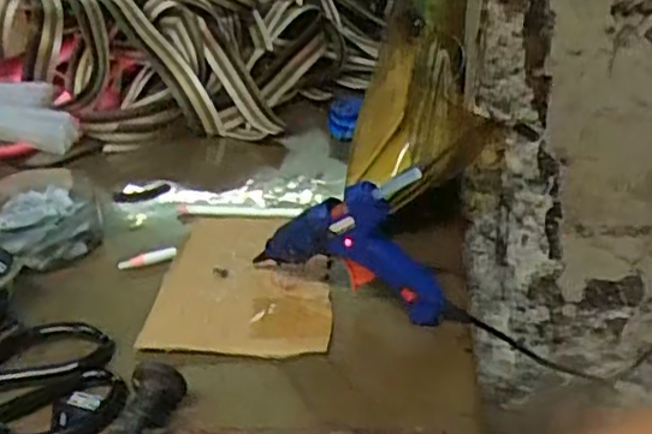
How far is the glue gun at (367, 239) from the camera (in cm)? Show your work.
Edge pixels: (254, 259), (469, 318)
Real size ≈ 15.5 cm
Size in the image = √((469 − 254)² + (318 − 259)²) = 223 px
Focal length ≈ 740 px
Distance = focal length × real size / size in the image = 740 × 15.5 / 223 = 51.4 cm
